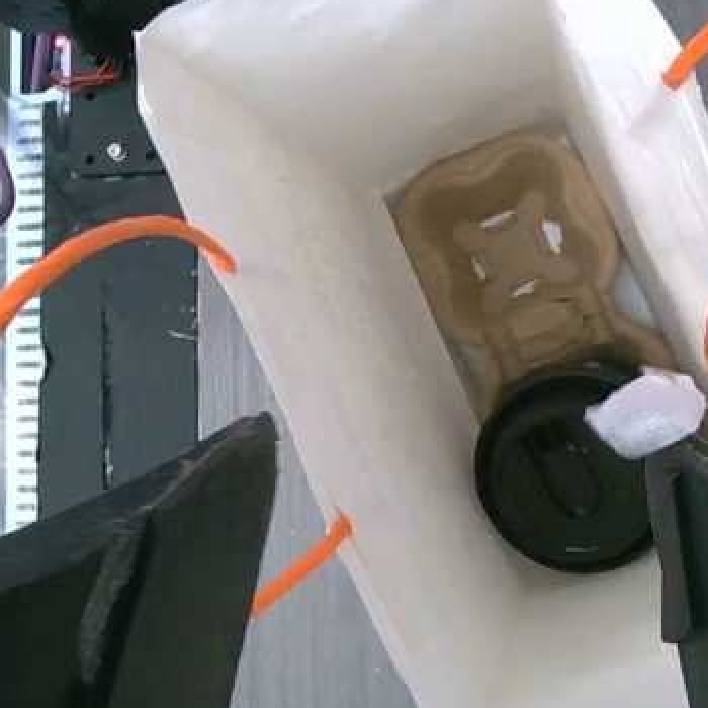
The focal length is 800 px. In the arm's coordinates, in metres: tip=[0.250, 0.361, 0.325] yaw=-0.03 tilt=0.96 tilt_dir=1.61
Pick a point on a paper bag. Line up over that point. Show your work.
Paper bag: pixel (466, 11)
Going straight down, the gripper lands at: (507, 421)
Error right in the picture ≈ -0.010 m
Error up in the picture ≈ 0.137 m
Picture right, in the arm's axes = (cos(yaw), sin(yaw)) = (cos(-0.03), sin(-0.03)) = (1.000, -0.030)
Picture up, in the arm's axes = (-sin(yaw), cos(yaw)) = (0.030, 1.000)
Move = error right × picture right + error up × picture up = -0.010 × (1.000, -0.030) + 0.137 × (0.030, 1.000) = (-0.006, 0.137) m
Goal = tip + move = (0.250, 0.361) + (-0.006, 0.137) = (0.244, 0.498) m
Length of the move = √((-0.006)² + 0.137²) = 0.137 m
Lined up before moving (within 0.02 m)? 0.137 ≥ 0.02, so no
